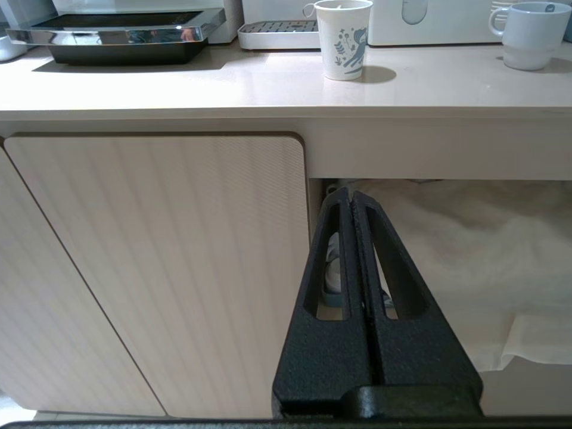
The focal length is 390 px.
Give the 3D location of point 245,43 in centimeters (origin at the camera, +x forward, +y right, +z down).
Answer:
(64.8, -6.5, -28.0)

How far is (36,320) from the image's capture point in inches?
32.27

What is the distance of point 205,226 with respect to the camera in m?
0.59

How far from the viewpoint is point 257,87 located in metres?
0.52

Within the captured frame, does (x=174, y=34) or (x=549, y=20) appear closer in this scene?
(x=549, y=20)

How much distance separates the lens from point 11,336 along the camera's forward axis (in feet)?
2.88

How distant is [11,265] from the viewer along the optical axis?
0.72 metres

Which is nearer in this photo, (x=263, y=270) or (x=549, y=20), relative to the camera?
(x=549, y=20)

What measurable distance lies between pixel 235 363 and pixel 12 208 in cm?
48.9

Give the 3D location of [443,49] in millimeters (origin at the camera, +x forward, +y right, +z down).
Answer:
(608, 253, -266)

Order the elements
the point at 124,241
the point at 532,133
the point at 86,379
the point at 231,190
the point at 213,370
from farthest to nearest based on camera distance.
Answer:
the point at 86,379, the point at 213,370, the point at 124,241, the point at 231,190, the point at 532,133

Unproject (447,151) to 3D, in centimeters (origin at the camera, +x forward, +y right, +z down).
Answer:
(47.8, 20.5, -8.1)

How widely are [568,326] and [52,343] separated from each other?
1.06 metres

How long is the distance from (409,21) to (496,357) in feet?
2.07

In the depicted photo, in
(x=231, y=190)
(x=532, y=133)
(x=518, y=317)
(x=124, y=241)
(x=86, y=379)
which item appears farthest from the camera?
(x=86, y=379)

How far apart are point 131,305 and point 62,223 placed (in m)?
0.20

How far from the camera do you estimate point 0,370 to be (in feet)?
3.25

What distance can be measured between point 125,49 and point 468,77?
500mm

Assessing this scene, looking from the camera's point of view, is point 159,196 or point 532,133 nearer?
point 532,133

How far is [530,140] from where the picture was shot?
45.3cm

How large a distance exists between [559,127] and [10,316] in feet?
3.31

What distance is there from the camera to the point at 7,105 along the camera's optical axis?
1.751 feet

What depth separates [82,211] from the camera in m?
0.61
